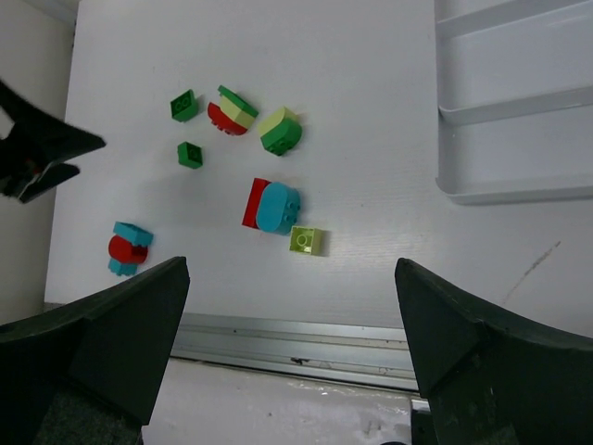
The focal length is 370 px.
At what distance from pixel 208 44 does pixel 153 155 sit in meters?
0.206

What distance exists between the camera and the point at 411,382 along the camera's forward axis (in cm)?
37.4

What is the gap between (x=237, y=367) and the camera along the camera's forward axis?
48.9 cm

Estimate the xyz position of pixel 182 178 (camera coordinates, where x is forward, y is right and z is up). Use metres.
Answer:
(0.580, -0.196, 0.066)

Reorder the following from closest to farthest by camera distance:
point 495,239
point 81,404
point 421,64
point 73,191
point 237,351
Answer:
point 81,404 → point 495,239 → point 421,64 → point 237,351 → point 73,191

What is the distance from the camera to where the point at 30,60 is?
2.656ft

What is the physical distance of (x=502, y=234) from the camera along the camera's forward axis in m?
0.345

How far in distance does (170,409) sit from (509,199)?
20.43 inches

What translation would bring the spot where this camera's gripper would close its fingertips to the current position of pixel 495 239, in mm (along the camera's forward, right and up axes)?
(198, 189, 0)

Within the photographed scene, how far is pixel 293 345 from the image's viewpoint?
449 millimetres

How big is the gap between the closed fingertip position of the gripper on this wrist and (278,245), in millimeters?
324

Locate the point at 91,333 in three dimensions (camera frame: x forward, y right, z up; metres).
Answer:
(0.083, -0.049, -0.026)

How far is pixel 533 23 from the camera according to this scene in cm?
35.5

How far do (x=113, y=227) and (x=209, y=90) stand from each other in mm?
277

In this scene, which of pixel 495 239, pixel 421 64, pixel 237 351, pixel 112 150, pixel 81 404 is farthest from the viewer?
pixel 112 150

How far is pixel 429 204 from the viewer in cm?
38.3

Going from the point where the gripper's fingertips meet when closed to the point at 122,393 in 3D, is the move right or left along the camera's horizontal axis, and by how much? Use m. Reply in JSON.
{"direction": "left", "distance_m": 0.044}

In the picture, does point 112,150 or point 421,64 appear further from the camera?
point 112,150

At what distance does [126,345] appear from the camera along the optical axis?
0.100m

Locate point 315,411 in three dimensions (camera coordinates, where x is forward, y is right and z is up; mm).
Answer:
(412, 12, -218)

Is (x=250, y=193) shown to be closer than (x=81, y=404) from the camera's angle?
No

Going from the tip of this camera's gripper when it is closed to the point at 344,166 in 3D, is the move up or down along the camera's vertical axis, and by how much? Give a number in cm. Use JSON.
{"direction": "up", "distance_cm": 8.4}

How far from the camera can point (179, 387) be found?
0.516 metres

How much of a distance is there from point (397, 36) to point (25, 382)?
0.466m

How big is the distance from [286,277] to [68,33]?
0.880 meters

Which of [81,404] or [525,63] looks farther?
[525,63]

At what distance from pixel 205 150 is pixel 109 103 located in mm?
307
